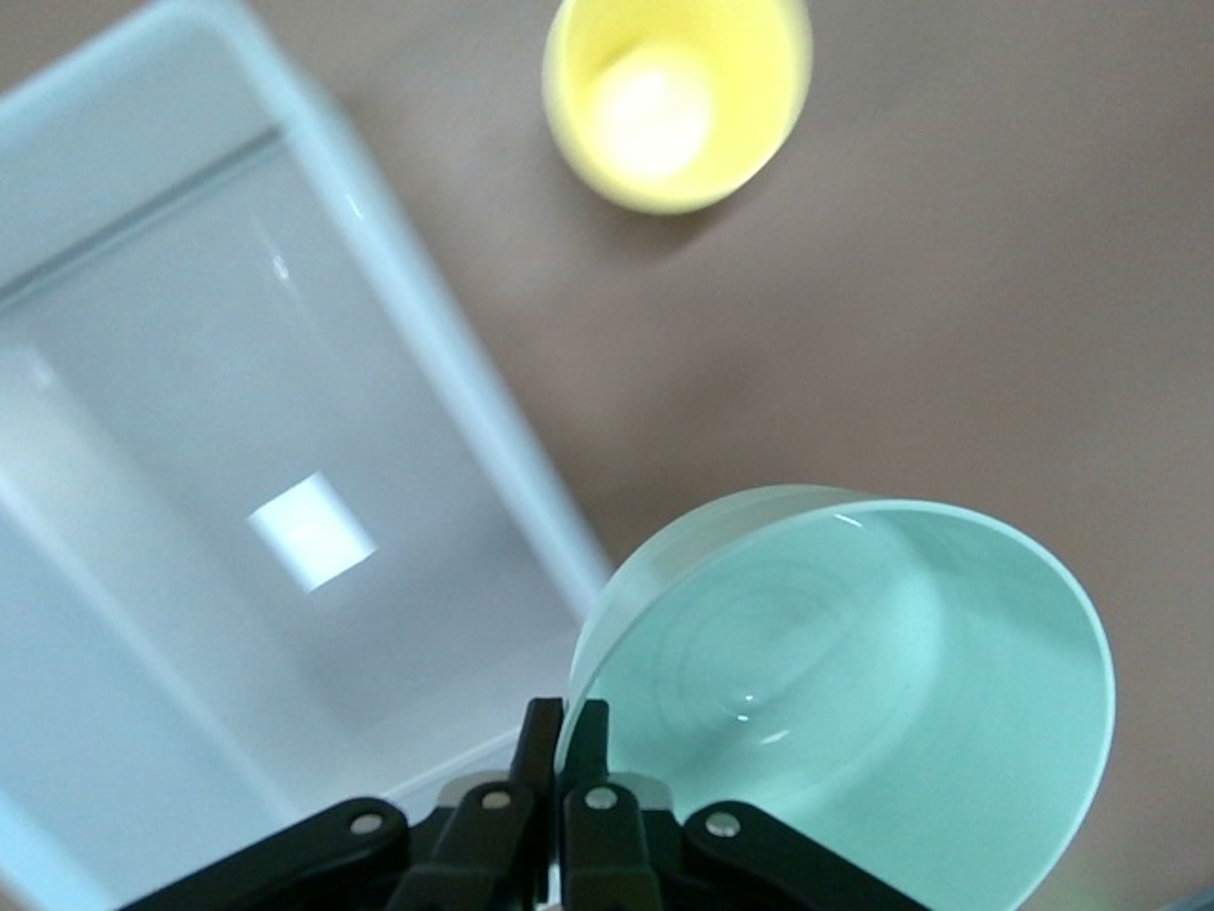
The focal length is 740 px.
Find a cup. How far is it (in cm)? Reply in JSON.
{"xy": [882, 672], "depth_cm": 20.5}
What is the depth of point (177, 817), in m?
0.396
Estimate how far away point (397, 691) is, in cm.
37.7
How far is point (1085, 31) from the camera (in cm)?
29.7
